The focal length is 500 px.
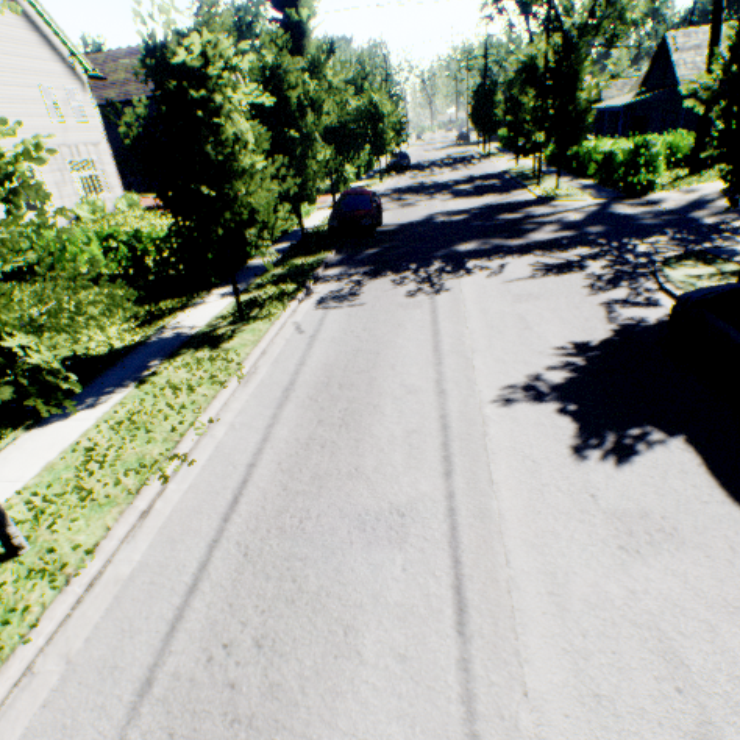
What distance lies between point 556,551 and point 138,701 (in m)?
4.07

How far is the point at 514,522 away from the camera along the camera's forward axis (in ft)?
17.6

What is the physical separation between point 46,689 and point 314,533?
282 cm

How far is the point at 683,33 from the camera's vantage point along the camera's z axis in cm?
4258

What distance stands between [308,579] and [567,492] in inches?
123

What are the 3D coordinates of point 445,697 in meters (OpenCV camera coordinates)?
(0.59, 2.55, 3.67)

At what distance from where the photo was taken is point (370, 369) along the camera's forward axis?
946cm

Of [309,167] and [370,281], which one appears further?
[309,167]

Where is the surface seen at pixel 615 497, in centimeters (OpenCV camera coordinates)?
(276, 145, 559)

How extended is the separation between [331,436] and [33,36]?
28353 mm

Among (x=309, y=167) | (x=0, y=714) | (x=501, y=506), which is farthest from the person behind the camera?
(x=309, y=167)

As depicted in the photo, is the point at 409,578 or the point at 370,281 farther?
the point at 370,281

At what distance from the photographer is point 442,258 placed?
1682 cm

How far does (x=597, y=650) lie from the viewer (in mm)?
3926

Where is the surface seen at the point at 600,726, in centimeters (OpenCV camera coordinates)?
(165, 256, 339)

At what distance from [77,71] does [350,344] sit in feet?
88.8

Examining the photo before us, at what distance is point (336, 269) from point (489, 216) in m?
9.15

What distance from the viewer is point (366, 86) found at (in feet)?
216

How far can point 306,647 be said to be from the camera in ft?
13.7

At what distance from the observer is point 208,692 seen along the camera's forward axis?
3.86m

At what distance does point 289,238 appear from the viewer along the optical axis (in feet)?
76.3

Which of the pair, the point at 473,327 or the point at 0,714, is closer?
the point at 0,714

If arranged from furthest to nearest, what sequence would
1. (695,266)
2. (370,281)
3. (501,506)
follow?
(370,281) > (695,266) > (501,506)
